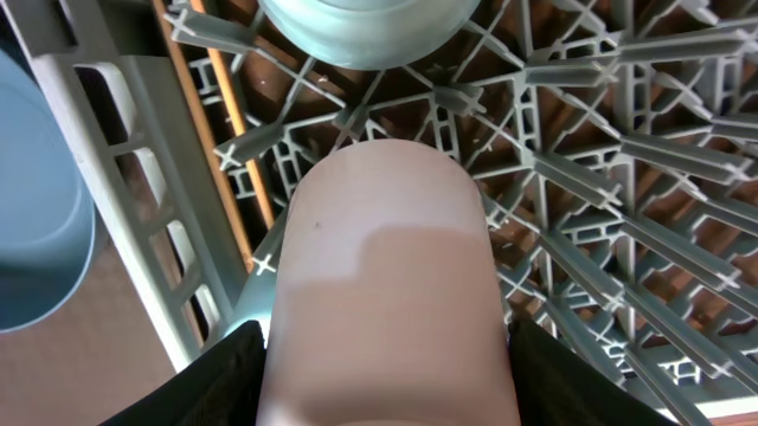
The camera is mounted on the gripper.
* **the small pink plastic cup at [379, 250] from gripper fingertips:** 3 centimetres.
